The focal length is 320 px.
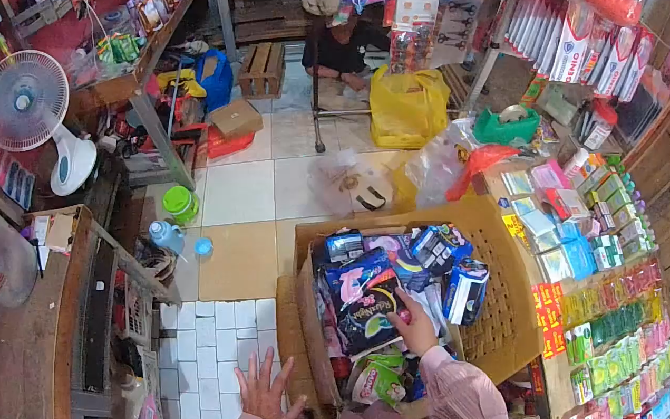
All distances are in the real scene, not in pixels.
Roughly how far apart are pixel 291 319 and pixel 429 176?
1.980 ft

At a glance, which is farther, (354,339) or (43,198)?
(43,198)

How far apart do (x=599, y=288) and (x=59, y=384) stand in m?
1.333

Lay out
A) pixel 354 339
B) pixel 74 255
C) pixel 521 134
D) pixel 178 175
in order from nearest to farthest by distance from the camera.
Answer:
pixel 354 339
pixel 74 255
pixel 521 134
pixel 178 175

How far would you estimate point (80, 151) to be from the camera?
945 mm

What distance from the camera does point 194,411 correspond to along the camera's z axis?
1.094 m

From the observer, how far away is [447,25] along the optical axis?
1322 millimetres

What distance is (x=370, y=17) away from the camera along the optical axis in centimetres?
240.6

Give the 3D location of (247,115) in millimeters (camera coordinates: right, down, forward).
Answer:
(-518, -560, 1818)

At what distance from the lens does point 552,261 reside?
64.3cm

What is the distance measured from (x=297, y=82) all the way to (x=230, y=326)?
1549 millimetres

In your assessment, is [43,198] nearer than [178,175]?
Yes

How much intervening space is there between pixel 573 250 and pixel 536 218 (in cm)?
13.6

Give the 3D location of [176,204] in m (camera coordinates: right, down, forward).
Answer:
(-0.762, -0.027, 1.423)

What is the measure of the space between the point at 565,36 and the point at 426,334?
26.10 inches

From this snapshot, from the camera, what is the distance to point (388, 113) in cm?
167.1

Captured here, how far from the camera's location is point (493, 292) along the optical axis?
2.323 feet

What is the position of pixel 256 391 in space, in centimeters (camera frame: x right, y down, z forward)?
(-12.2, 29.0, 44.6)

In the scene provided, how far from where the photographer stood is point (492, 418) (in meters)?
0.350

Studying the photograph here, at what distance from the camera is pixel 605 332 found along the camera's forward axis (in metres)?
0.544

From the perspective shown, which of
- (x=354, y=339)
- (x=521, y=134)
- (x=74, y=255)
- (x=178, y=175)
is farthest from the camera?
(x=178, y=175)

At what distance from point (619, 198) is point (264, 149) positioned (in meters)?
1.703
